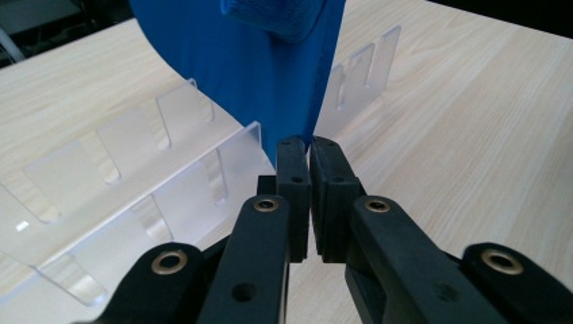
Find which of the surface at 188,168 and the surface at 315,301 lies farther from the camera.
surface at 315,301
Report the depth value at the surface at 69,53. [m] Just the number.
0.361
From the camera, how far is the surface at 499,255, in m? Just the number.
0.060
